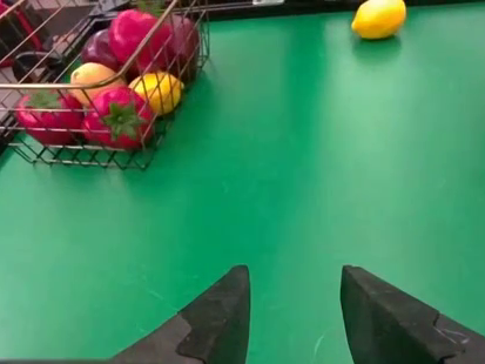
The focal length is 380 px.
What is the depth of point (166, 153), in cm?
43.4
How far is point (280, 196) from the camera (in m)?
0.369
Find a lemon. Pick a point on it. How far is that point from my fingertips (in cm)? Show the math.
Where the fingertips would meet: pixel (297, 281), depth ≈ 11.0 cm
Lemon: pixel (379, 28), depth ≈ 49.7 cm
Forward = object depth - fingertip depth = 49.7 - 11.0 = 38.7 cm
Right of the fingertips ≈ 14.5 cm
Down from the fingertips ≈ -26.4 cm
Total distance = sqrt(forward^2 + right^2 + down^2) = sqrt(38.7^2 + 14.5^2 + (-26.4)^2) = 49.0 cm
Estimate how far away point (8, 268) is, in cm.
36.3
